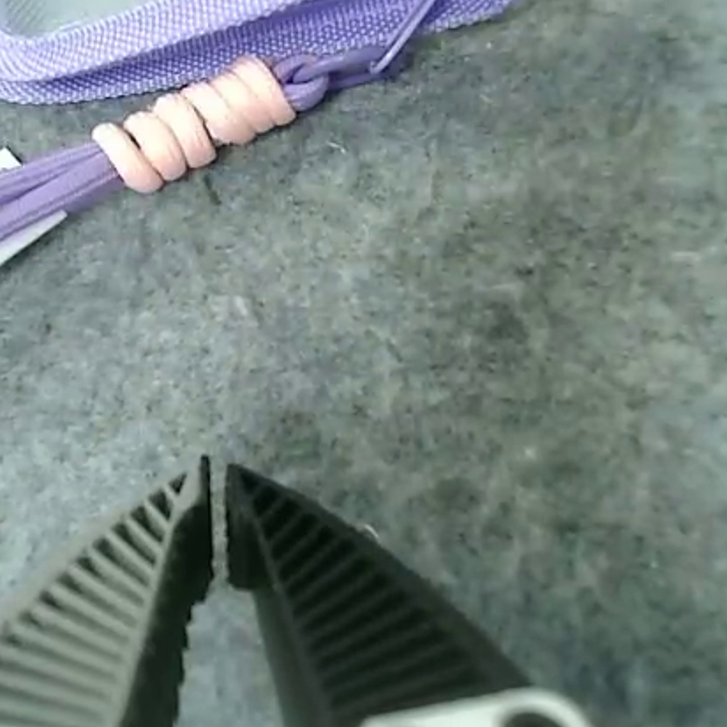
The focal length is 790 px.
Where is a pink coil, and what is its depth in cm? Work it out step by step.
Pixel: (200, 117)
Edge pixels: (113, 165), (280, 84)
Apparent span = √((280 - 113)² + (165 - 84)²) = 186 px
Physical span ≈ 3.8 cm
Distance from the camera = focal length · physical span / apparent span = 790 · 3.8 / 186 = 16.1 cm
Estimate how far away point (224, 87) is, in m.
0.163
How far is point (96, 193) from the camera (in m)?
0.167
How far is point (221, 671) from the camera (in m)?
0.145
